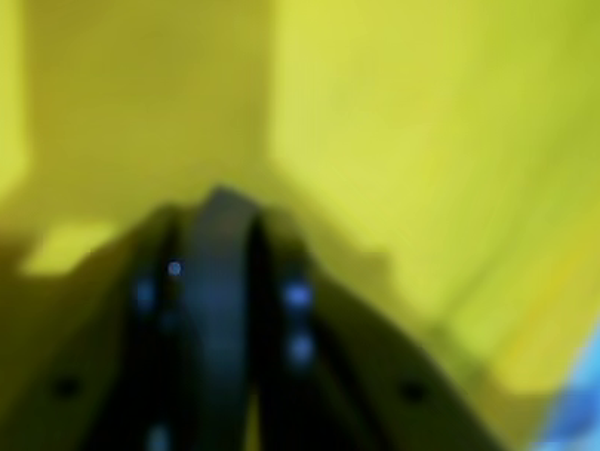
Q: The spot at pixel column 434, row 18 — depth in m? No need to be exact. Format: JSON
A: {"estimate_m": 0.15}
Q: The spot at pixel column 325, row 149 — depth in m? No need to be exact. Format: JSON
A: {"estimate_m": 0.14}
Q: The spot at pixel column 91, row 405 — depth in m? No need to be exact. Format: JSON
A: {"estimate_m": 0.08}
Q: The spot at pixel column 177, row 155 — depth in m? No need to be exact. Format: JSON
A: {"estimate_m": 0.13}
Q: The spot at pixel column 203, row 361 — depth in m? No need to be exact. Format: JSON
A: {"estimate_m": 0.09}
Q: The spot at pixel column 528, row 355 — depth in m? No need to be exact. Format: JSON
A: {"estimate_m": 0.17}
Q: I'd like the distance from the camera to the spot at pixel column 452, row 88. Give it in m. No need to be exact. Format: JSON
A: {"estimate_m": 0.15}
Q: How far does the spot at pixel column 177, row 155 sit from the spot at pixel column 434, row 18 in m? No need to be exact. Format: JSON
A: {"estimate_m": 0.05}
